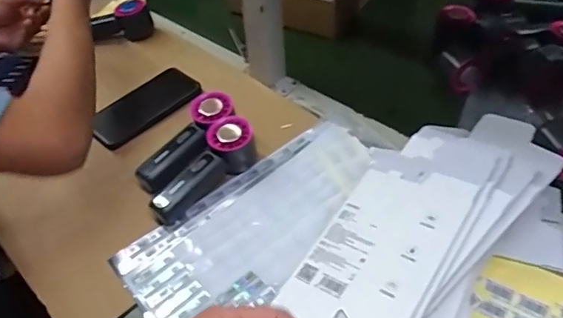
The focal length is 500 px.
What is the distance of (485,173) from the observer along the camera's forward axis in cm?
52.9

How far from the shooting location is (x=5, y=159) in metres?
0.54

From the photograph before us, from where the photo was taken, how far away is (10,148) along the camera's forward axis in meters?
0.54

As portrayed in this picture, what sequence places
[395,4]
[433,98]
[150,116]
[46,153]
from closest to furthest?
[46,153] < [150,116] < [433,98] < [395,4]

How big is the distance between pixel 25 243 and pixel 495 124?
576mm

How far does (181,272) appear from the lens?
0.55 metres

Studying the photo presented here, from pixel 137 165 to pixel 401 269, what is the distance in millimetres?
351

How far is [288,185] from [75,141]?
0.26 meters

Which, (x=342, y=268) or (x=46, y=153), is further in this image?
(x=46, y=153)

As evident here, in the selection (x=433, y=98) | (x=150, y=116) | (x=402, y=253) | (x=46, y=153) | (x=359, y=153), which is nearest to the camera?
(x=402, y=253)

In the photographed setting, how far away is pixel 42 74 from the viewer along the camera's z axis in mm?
565

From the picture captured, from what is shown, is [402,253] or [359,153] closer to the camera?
[402,253]

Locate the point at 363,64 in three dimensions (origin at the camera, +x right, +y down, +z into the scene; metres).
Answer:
(0.144, -0.166, 0.872)

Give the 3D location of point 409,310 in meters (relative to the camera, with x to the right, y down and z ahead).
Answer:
(0.114, 0.134, 0.442)

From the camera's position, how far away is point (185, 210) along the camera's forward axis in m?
0.60

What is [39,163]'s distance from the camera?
570mm

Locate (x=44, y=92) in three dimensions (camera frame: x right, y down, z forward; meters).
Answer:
(-0.266, -0.075, 0.558)

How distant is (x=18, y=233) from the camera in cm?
58.2

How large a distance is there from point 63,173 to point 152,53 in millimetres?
348

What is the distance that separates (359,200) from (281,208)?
0.10 metres

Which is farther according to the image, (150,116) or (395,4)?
(395,4)

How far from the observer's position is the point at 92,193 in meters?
0.61

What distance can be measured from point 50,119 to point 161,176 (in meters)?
0.14
